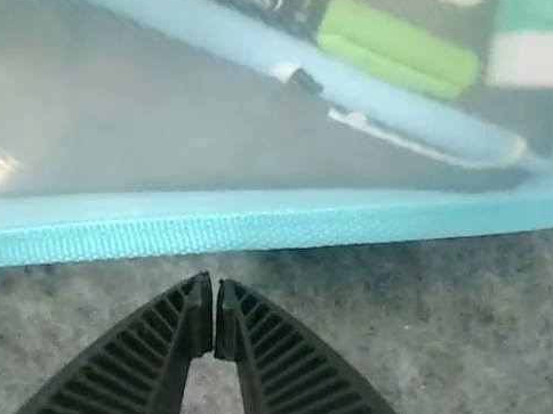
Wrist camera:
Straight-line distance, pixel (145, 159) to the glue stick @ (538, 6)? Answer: 0.113 m.
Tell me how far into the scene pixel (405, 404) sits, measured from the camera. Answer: 0.162 m.
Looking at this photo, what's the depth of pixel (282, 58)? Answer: 0.140 m.
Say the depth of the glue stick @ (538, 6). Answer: 0.144 m.
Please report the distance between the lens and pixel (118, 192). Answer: 0.143 m.
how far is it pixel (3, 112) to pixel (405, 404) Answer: 0.144 m.
